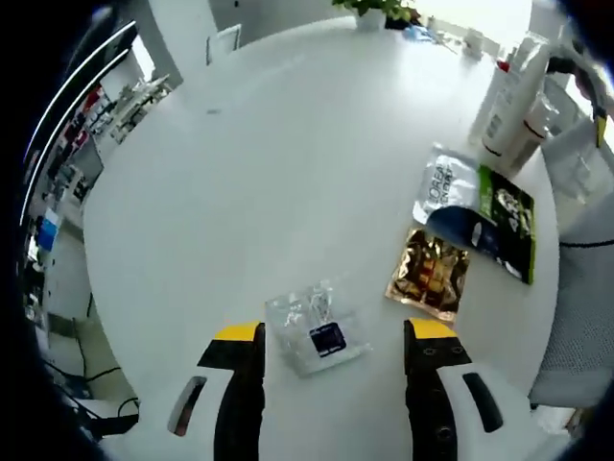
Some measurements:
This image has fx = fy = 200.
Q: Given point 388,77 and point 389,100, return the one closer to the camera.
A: point 389,100
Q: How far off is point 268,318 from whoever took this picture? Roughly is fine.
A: about 0.15 metres
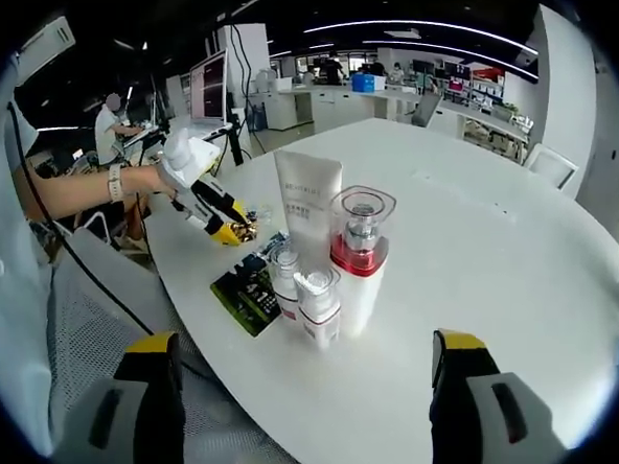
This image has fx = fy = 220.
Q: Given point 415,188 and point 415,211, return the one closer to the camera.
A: point 415,211
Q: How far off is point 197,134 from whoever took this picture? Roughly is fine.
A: about 0.55 metres
